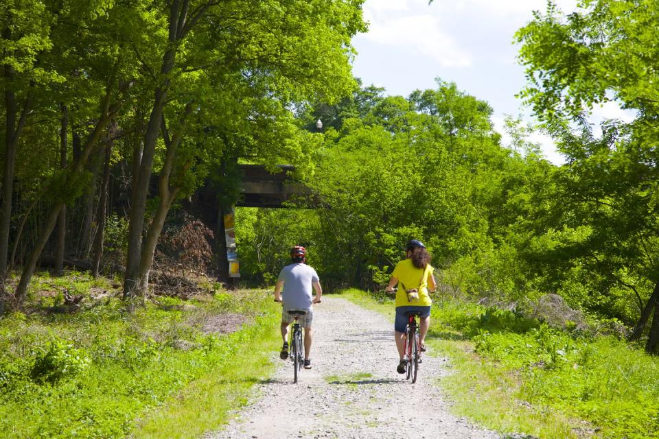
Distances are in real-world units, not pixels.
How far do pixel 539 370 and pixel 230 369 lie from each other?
4523mm

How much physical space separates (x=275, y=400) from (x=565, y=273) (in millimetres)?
12401

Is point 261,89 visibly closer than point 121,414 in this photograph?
No

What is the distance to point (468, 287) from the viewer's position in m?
26.9

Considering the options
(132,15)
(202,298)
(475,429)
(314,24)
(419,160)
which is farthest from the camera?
(419,160)

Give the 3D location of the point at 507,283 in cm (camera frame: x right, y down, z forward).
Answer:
(610, 220, 2441)

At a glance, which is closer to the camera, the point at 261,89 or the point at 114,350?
the point at 114,350

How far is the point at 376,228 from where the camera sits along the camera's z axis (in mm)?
32469

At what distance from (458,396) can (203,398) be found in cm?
310

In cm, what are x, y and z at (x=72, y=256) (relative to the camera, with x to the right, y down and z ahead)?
(-1130, 161, 3134)

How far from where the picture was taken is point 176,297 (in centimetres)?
2598

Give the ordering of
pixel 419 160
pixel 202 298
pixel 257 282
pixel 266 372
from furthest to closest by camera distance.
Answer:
pixel 257 282 → pixel 419 160 → pixel 202 298 → pixel 266 372

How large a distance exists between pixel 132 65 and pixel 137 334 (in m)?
7.99

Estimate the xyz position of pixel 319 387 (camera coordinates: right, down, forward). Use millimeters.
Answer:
(-130, 2198, 9336)

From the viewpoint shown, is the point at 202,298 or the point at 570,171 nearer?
the point at 570,171

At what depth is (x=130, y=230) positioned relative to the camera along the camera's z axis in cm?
2052

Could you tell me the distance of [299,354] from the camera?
999cm

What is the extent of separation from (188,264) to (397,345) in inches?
836

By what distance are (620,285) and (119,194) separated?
76.8 ft

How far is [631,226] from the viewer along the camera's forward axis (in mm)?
17781

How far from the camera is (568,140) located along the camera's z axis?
18.7 m

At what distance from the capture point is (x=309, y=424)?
282 inches

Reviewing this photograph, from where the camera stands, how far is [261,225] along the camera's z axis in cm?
5034
